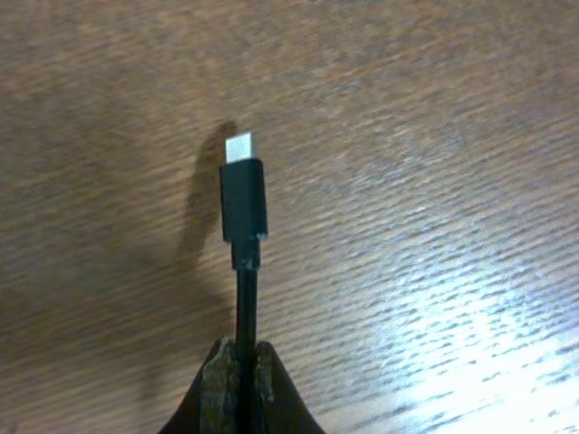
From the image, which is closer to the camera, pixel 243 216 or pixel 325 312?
pixel 243 216

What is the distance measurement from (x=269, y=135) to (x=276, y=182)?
0.042 feet

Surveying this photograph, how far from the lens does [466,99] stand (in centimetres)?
11.2

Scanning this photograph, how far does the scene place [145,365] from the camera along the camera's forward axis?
0.357 feet

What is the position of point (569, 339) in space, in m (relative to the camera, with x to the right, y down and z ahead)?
(0.084, 0.037, 0.127)

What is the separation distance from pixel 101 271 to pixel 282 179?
0.185 ft

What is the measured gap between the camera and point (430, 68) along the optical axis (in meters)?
0.110

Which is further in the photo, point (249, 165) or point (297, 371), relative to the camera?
point (297, 371)

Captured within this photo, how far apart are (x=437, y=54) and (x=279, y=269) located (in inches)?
2.85

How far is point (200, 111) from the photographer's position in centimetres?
10.2

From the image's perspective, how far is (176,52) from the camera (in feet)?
0.325

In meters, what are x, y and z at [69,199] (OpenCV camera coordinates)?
(-0.059, -0.005, 0.100)

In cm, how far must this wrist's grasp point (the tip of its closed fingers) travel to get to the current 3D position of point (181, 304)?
2.7

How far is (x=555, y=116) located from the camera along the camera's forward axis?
11.7cm

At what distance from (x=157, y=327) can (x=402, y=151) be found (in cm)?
8.4

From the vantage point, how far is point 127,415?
110 millimetres

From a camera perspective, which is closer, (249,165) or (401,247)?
(249,165)

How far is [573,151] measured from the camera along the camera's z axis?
0.119 meters

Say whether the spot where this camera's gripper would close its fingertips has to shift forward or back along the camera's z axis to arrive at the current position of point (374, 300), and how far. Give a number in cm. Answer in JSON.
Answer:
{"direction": "forward", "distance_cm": 2.2}

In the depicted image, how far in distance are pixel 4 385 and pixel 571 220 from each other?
171 millimetres

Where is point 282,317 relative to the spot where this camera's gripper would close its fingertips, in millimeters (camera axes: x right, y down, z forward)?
(8, -6, 19)

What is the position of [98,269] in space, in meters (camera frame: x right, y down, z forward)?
(-0.053, 0.015, 0.103)

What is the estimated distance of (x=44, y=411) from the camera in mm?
106

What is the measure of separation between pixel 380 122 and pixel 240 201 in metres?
0.046

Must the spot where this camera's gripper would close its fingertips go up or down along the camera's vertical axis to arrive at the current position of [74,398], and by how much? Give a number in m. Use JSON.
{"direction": "down", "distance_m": 0.018}
